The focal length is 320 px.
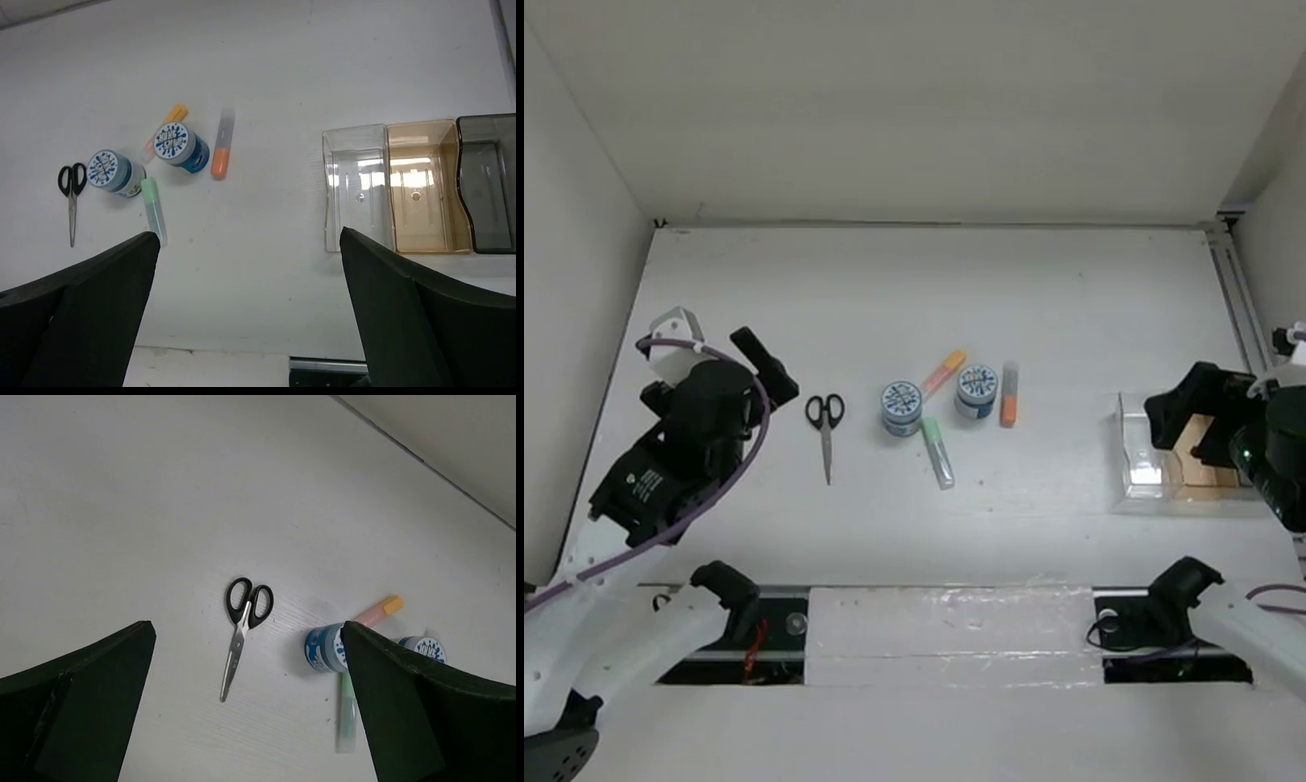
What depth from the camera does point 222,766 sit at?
36.4 centimetres

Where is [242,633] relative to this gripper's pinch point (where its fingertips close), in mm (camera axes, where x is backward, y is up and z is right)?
(-254, -35, -16)

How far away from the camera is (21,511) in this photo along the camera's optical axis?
34.2 cm

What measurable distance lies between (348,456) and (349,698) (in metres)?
0.393

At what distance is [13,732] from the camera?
65mm

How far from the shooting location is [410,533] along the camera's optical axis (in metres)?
0.553

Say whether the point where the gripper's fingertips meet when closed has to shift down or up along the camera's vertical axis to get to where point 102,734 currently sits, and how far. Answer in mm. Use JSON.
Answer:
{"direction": "down", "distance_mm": 29}

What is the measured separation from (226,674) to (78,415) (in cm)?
36.8

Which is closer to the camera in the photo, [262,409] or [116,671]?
[116,671]

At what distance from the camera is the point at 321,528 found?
48.4cm

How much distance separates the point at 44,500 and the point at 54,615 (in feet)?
0.429

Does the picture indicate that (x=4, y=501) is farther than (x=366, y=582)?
No

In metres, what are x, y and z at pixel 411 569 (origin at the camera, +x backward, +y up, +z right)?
(-0.537, 0.040, 0.259)

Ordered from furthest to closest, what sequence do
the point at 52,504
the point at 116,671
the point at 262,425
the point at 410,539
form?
1. the point at 410,539
2. the point at 262,425
3. the point at 52,504
4. the point at 116,671

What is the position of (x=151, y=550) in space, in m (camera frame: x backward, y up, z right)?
(-0.385, 0.051, -0.132)

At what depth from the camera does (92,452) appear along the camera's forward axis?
0.383m

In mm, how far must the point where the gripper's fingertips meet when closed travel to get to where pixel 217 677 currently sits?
253

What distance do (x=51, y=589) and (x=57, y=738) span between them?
1.033 feet

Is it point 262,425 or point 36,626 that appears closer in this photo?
point 36,626

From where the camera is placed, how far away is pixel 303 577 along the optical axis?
17.94 inches

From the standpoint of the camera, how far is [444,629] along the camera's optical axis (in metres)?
0.538

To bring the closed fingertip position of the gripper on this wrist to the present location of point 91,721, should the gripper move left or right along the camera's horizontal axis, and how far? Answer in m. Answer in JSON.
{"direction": "left", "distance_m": 0.045}

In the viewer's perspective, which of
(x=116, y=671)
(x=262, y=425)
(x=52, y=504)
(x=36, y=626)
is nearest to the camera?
(x=116, y=671)

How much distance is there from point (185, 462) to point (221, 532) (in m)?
0.108

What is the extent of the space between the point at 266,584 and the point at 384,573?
212mm

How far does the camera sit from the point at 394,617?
502 mm

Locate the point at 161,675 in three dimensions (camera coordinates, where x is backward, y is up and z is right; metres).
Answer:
(-0.360, -0.094, -0.113)
